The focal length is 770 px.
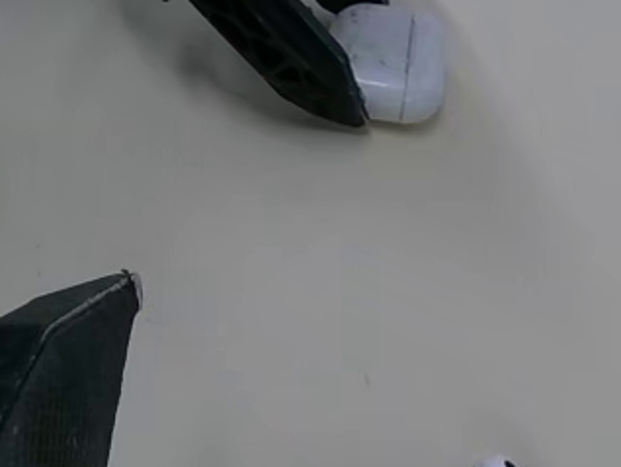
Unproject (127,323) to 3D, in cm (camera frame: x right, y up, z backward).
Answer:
(-2.4, -1.2, -10.3)

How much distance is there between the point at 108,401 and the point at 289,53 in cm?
17.3

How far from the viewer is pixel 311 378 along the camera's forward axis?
0.213 metres

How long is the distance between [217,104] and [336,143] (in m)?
0.045

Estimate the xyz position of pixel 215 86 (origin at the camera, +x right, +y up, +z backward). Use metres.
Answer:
(-0.034, 0.053, -0.277)

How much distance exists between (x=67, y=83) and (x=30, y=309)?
0.203 metres

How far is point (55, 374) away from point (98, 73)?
21.7 cm

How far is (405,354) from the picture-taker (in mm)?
220

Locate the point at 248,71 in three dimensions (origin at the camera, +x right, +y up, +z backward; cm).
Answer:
(-2.3, 6.0, -28.3)

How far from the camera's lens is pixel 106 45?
28.3 centimetres

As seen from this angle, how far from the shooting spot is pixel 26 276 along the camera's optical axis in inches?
8.89

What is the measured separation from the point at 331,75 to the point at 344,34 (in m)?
0.030

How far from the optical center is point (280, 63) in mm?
253

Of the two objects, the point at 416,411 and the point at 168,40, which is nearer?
the point at 416,411

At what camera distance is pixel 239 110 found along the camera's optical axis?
10.69 inches

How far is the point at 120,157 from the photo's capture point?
0.835 feet

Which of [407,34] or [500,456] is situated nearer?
[500,456]

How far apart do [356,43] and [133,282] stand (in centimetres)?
18.5

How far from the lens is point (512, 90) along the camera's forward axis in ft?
0.958

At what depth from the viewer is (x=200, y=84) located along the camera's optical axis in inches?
10.89
